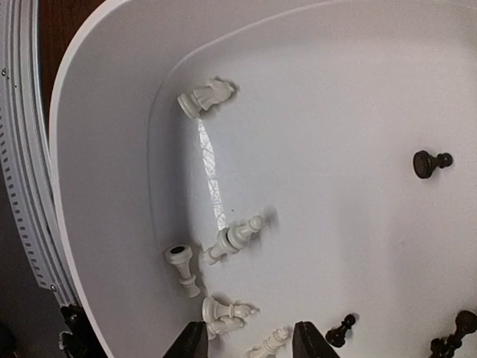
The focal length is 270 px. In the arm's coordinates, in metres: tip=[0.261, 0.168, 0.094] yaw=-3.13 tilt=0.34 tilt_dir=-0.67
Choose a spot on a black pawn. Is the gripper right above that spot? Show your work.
Black pawn: pixel (335, 336)
Where the gripper would land: (284, 250)
Error right in the image: about 0.040 m
Error up in the image: about -0.060 m
Image right, in the arm's axes = (cos(yaw), sin(yaw)) = (cos(-3.13), sin(-3.13)) = (-1.000, -0.012)
Image up, in the arm's axes = (-sin(yaw), cos(yaw)) = (0.012, -1.000)
Move = error right * image right + error up * image up = 0.040 * (-1.000, -0.012) + (-0.060) * (0.012, -1.000) = (-0.041, 0.060) m
Target = tip + move = (0.261, 0.168) + (-0.041, 0.060) = (0.220, 0.228) m
Length of the move = sqrt((-0.041)^2 + 0.060^2) = 0.073 m
Lined up (within 0.02 m)? 0.073 >= 0.02, so no
